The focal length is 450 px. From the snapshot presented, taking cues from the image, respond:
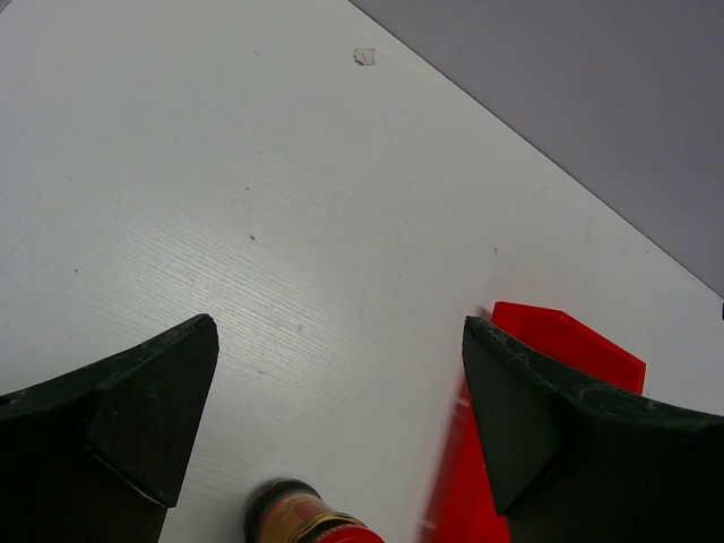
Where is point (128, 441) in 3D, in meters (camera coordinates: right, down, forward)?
(-0.048, 0.035, 0.093)

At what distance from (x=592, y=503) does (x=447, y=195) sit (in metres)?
0.459

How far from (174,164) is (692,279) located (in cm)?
77.4

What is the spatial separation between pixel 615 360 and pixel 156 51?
0.551 m

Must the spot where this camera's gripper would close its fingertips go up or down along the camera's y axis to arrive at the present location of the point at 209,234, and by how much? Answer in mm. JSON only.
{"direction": "up", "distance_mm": 52}

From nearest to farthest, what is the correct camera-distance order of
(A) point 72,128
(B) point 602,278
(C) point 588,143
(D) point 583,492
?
(D) point 583,492
(A) point 72,128
(C) point 588,143
(B) point 602,278

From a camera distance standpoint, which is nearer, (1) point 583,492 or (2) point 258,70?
(1) point 583,492

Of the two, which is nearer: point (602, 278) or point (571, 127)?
point (571, 127)

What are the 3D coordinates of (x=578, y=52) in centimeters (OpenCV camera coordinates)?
(23.2, -23.0, 45.3)

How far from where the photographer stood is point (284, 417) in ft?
1.257

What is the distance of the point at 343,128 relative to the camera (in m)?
0.458

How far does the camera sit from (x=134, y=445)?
0.313 ft

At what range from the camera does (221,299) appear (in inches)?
14.80

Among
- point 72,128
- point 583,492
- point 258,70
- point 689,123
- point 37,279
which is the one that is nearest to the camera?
point 583,492

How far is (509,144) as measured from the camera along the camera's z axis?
56.3cm

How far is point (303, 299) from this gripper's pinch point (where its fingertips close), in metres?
0.262

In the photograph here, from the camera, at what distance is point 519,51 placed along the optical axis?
0.475 meters

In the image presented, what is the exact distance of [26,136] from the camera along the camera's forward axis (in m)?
0.333

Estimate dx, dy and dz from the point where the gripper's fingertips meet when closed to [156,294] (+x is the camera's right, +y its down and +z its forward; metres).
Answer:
(-0.152, -0.002, 0.205)

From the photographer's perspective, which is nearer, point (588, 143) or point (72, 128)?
point (72, 128)

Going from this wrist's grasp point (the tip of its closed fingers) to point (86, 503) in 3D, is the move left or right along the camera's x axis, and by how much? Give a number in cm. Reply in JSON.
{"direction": "left", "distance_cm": 4.3}

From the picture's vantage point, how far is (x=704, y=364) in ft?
2.227

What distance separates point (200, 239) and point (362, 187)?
17.1cm

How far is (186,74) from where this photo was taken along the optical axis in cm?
39.5

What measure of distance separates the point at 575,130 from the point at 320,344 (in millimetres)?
410

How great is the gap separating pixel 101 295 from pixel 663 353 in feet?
2.349

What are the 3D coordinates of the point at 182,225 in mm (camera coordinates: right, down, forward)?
(-143, -42, 372)
